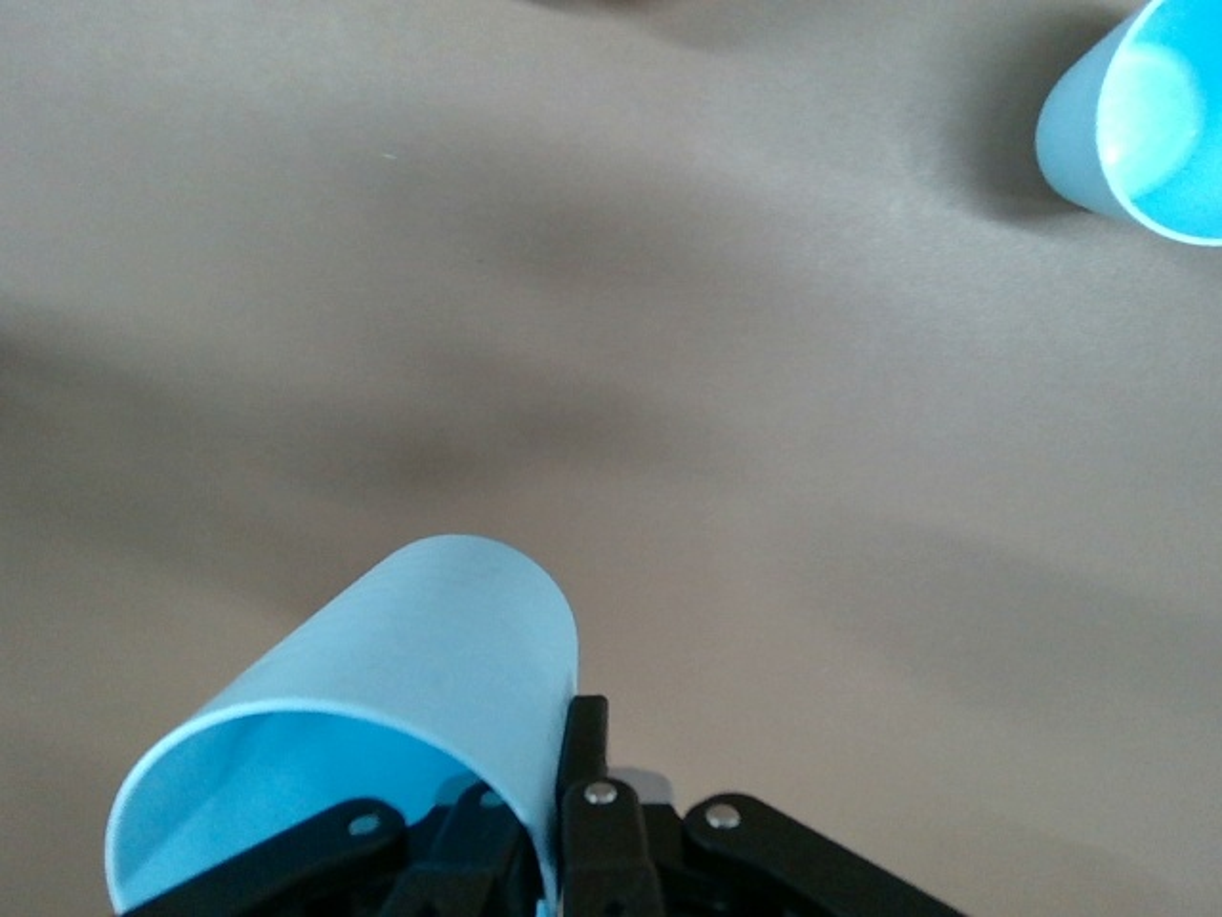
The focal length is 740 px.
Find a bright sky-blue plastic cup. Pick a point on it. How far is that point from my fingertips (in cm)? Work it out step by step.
Where the fingertips would meet: pixel (567, 730), depth ≈ 16.4 cm
Bright sky-blue plastic cup: pixel (430, 682), depth ≈ 11.8 cm
Forward = object depth − fingertip depth = 11.8 − 16.4 = -4.6 cm
Right of the fingertips ≈ -1.9 cm
Down from the fingertips ≈ -2.4 cm
Total distance = √(forward² + right² + down²) = √((-4.6)² + (-1.9)² + (-2.4)²) = 5.5 cm
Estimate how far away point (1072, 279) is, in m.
0.288
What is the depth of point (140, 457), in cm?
40.0
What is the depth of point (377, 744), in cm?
17.7
